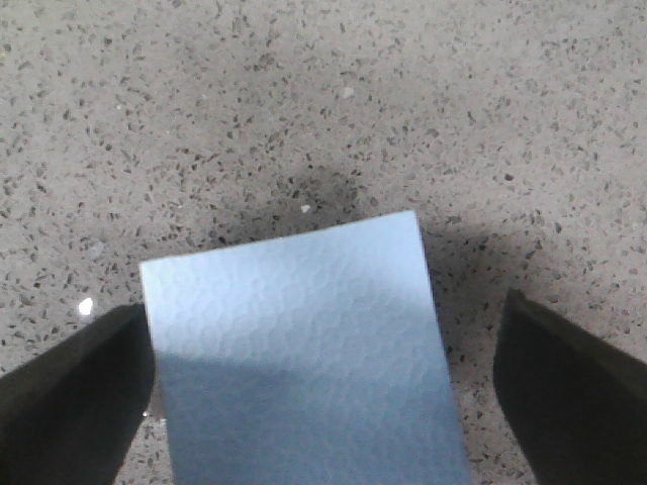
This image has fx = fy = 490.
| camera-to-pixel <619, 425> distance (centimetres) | 6.8 |
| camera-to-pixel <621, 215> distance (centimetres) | 17.7 |
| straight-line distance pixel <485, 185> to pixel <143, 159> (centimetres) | 11.6 |
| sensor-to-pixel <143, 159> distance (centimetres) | 16.2 |
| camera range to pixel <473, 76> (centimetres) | 17.6 |
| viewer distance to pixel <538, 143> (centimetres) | 17.6 |
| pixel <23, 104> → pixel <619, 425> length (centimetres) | 17.7 |
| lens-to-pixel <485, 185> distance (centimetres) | 17.3 |
